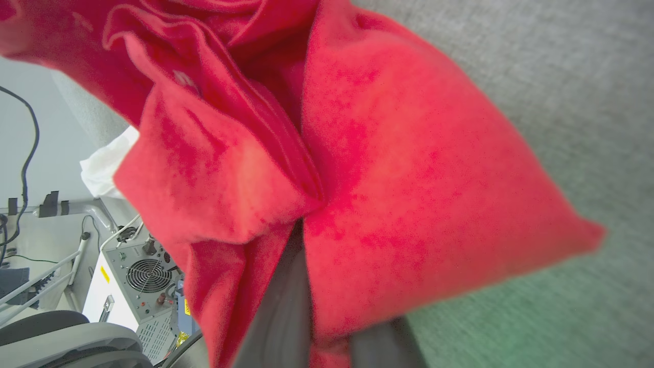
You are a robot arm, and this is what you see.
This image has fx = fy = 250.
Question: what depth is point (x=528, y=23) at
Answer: It's about 7.2 centimetres away.

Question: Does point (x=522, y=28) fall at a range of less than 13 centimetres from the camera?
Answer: Yes

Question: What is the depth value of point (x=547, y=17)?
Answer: The camera is 7.0 centimetres from point (x=547, y=17).

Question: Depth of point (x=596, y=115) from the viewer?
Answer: About 6.6 centimetres.

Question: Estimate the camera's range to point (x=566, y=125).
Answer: Maybe 6.9 centimetres.

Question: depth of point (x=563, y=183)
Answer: The camera is 7.0 centimetres from point (x=563, y=183).

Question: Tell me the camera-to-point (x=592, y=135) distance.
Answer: It's about 6.6 centimetres away.

